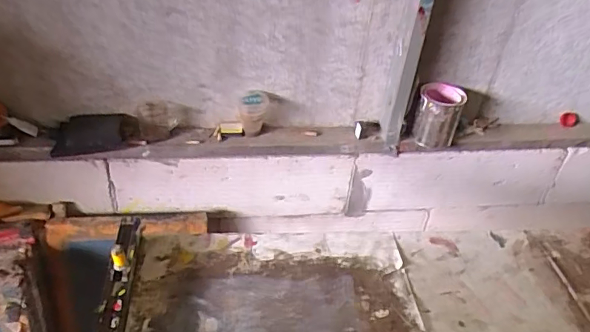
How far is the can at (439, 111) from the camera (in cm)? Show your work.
Edge pixels: (444, 82), (431, 148)
Actual span: about 16.8 cm
Apparent span = sqrt((444 - 431)^2 + (148 - 82)^2) = 67 px
Focal length: about 480 px
Depth = focal length * actual span / apparent span = 480 * 16.8 / 67 = 120.4 cm
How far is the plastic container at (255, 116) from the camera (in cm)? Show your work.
Edge pixels: (258, 90), (245, 136)
Actual span: about 11.2 cm
Apparent span = sqrt((258 - 245)^2 + (136 - 90)^2) = 48 px
Depth = focal length * actual span / apparent span = 480 * 11.2 / 48 = 112.0 cm
